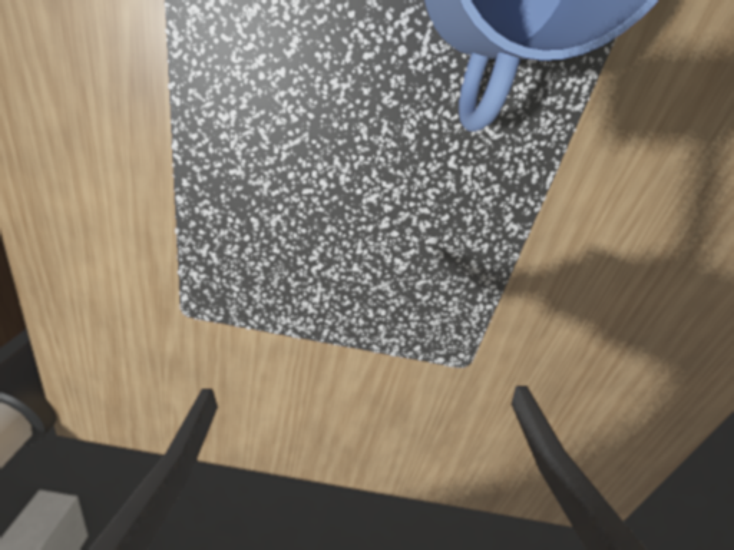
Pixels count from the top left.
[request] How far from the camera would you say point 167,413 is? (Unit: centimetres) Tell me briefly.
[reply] 43.5 centimeters, roughly.
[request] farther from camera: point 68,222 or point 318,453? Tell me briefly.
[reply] Looks like point 318,453.
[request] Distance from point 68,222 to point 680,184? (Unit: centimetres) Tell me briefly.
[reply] Estimated: 48.0 centimeters.
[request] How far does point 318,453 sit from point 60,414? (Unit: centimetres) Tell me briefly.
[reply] Roughly 29.7 centimeters in a straight line.
